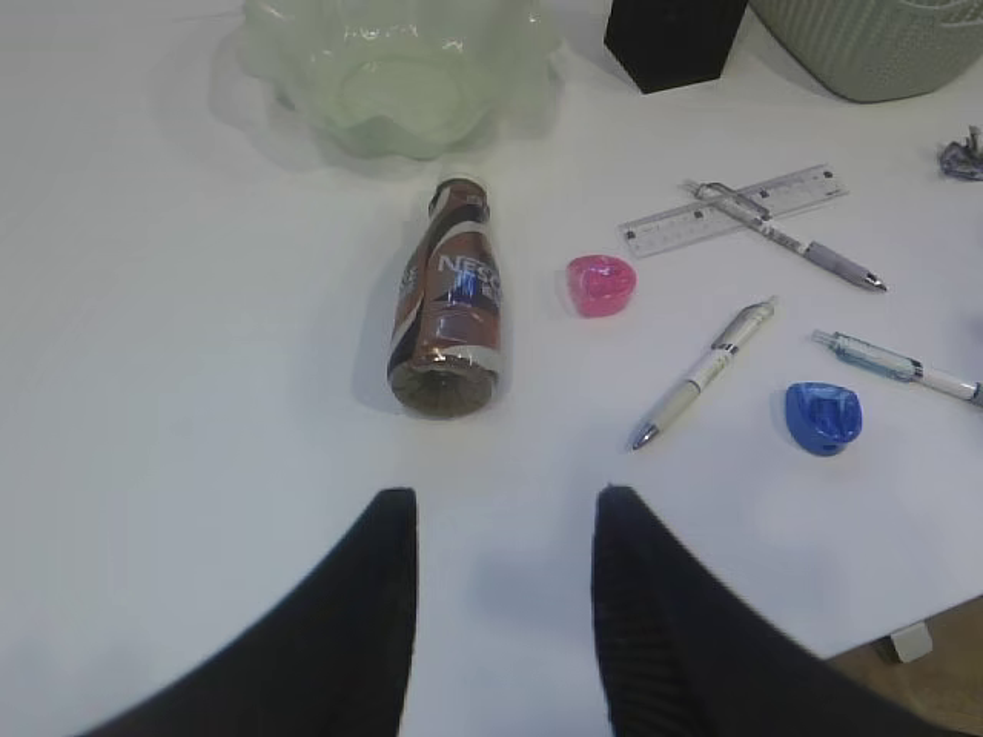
How far forward, along the gripper's axis, is the coffee from the tips of the jaws? (Unit: millimeters)

approximately 271 mm

How far do the fingertips need to slide left or right to match up with the coffee? (Unit: millimeters)

left 27 mm

